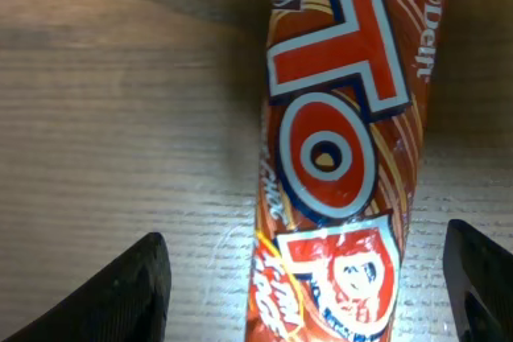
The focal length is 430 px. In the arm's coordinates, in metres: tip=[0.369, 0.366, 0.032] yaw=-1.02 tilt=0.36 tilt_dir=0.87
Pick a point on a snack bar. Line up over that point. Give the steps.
Snack bar: pixel (339, 164)
Going straight down, the gripper lands at: (304, 237)
Offset right in the image ≈ 0.010 m
Offset up in the image ≈ 0.020 m
Image right, in the arm's axes = (cos(yaw), sin(yaw)) = (cos(-1.02), sin(-1.02)) = (0.523, -0.852)
Image up, in the arm's axes = (-sin(yaw), cos(yaw)) = (0.852, 0.523)
Move = offset right * image right + offset up * image up = 0.010 * (0.523, -0.852) + 0.020 * (0.852, 0.523) = (0.022, 0.002) m
Goal = tip + move = (0.369, 0.366) + (0.022, 0.002) = (0.391, 0.368) m
Length of the move = sqrt(0.022^2 + 0.002^2) = 0.022 m
Lined up to begin with (within 0.02 m)? 0.022 >= 0.02, so no
